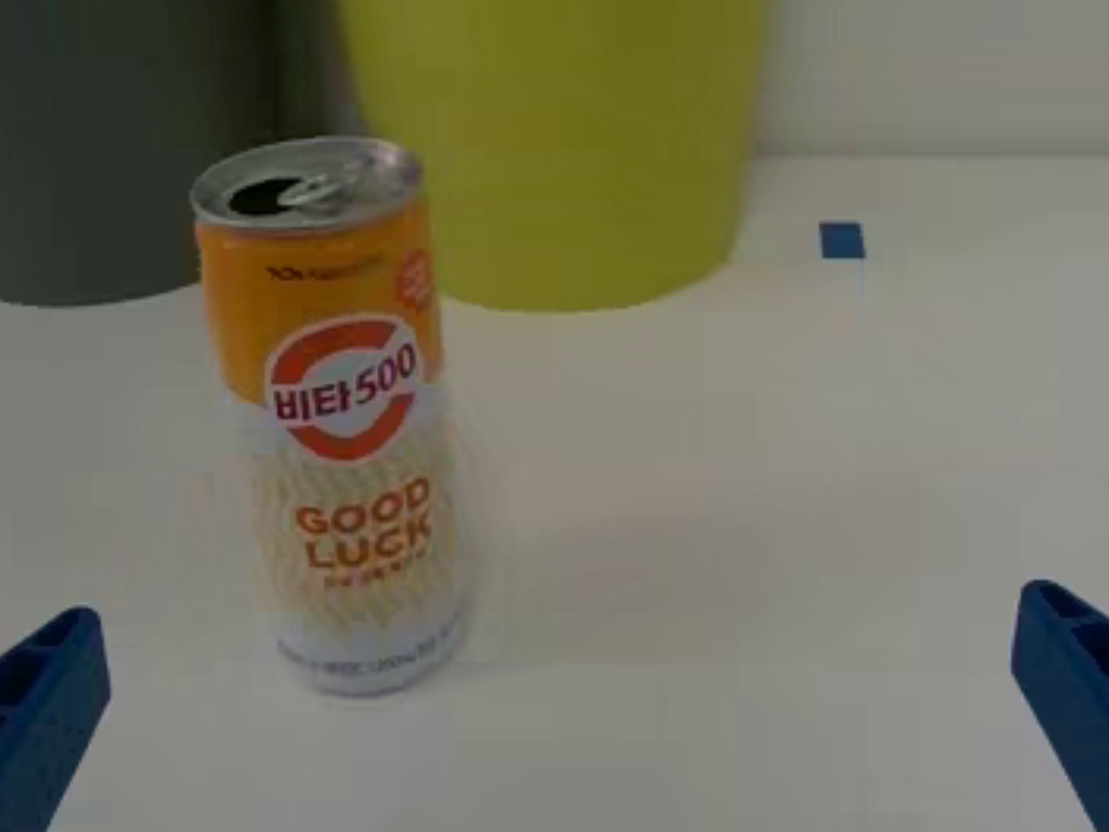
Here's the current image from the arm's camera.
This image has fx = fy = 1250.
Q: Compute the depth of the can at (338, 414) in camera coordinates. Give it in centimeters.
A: The camera is 27 cm from the can at (338, 414).
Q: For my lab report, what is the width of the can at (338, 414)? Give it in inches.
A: 2 in
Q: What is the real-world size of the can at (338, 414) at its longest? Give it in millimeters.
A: I'd guess 137 mm.
